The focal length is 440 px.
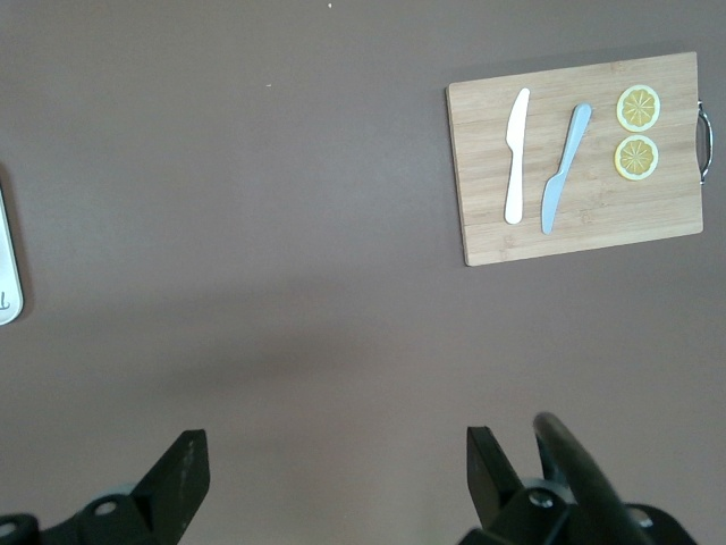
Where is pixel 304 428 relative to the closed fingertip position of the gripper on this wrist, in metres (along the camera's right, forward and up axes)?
(-0.075, 0.452, -0.157)

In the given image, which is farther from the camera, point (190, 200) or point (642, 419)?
point (642, 419)

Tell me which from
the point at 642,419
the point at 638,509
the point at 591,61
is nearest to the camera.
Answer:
the point at 638,509

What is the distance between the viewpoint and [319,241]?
587mm

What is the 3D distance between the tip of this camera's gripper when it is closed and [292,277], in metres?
0.440

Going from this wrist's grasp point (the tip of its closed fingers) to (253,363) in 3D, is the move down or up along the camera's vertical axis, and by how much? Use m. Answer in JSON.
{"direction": "down", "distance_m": 0.063}

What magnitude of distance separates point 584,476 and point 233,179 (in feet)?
1.792

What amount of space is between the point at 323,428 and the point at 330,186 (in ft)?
1.098

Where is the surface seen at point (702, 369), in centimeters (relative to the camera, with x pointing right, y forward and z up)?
(48.5, 62.5, -13.7)

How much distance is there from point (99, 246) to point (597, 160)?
0.669 metres

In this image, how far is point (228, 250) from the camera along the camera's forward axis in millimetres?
584

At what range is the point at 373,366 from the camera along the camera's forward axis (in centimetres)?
60.9

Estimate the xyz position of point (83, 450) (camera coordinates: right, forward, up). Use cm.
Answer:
(-39.6, 60.9, -24.7)

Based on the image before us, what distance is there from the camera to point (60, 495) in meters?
0.616

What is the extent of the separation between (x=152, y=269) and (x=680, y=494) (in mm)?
824

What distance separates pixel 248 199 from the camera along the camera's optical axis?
57.7 cm

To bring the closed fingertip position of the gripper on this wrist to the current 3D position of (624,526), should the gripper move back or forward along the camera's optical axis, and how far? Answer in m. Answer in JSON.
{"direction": "back", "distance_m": 0.073}

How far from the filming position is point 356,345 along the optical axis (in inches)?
23.81

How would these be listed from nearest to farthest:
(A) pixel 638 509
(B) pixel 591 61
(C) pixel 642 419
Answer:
(A) pixel 638 509, (B) pixel 591 61, (C) pixel 642 419

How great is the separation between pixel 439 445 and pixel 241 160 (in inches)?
18.84

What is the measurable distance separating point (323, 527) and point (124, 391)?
0.343 metres

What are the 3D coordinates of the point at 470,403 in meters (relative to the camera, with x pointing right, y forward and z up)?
(0.148, 0.619, -0.183)

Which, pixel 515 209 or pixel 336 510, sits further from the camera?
pixel 336 510

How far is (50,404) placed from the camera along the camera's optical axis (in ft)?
1.971

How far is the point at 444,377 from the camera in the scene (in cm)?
61.4

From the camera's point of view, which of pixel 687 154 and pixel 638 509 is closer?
pixel 638 509

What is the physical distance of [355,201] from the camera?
1.909ft
